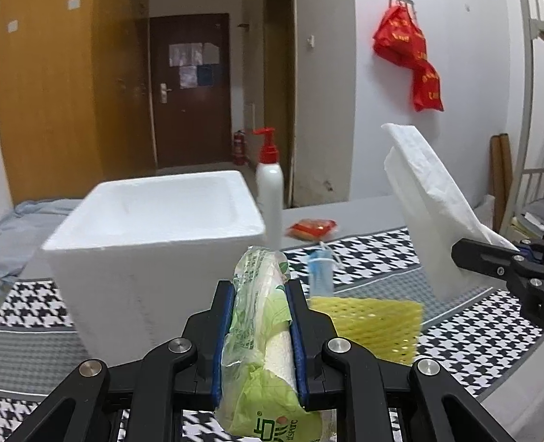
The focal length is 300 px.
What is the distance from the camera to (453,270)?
0.558 feet

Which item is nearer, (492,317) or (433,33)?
(492,317)

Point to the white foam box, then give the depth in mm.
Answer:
[159,243], 197 mm

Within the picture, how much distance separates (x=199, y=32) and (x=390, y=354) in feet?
13.169

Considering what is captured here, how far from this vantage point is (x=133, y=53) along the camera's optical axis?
6.972 ft

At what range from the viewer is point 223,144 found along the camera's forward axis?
3.901 metres

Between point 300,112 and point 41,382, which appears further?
point 300,112

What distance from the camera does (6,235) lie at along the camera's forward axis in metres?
0.950

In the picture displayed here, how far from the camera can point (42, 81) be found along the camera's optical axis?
0.974 metres

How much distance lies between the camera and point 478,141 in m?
1.775

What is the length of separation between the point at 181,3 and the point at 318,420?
13.762ft

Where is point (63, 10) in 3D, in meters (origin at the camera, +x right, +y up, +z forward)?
(-0.960, 0.982, 0.859)

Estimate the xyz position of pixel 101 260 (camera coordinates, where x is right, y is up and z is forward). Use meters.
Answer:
(-0.125, -0.030, 0.191)

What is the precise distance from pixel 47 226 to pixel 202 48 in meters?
3.166

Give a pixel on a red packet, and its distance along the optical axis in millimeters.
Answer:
[311,228], 529 millimeters

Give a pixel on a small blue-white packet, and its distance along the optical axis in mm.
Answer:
(320, 270), 325 mm

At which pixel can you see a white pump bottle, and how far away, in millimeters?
(270,186), 444 millimeters

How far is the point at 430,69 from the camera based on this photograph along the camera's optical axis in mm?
1329

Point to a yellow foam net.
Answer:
(372, 326)

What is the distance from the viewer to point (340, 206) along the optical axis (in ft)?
2.192

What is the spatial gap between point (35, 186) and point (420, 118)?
7.144 ft
